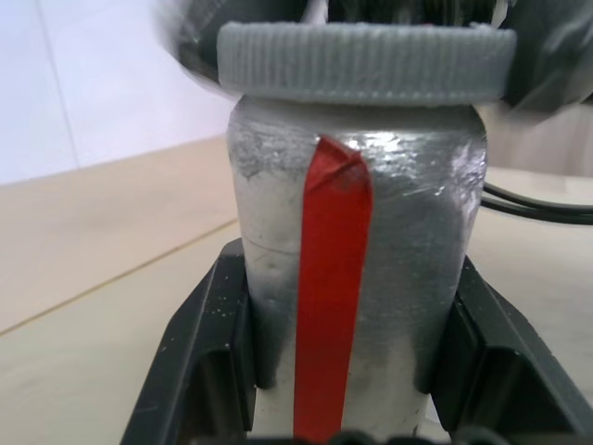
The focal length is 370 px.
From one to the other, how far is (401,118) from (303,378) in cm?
4.9

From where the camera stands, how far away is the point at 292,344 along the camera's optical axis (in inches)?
2.61

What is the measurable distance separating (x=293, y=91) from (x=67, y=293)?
0.991 ft

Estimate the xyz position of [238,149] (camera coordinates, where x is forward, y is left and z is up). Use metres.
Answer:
(0.062, 0.010, 0.012)

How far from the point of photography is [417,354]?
0.066m

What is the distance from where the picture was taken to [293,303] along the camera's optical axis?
0.063 metres

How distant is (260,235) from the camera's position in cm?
6.2

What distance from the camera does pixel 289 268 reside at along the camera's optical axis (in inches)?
2.40

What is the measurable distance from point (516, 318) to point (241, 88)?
6.0cm

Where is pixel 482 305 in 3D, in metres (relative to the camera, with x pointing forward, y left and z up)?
(0.064, -0.032, -0.015)

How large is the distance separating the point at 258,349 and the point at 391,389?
1.03 inches

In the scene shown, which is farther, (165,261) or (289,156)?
(165,261)

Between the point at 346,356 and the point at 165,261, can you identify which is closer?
the point at 346,356

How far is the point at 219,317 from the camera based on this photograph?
6.2cm

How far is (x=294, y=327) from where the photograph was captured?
0.064 m

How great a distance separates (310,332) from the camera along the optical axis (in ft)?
0.206

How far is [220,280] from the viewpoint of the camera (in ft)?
0.230

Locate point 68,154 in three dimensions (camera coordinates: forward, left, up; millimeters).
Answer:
(627, 402, 118)

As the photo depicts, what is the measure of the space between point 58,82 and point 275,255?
706mm

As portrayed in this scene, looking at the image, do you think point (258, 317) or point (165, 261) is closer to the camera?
point (258, 317)

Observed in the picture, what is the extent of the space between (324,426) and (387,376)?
0.017 metres
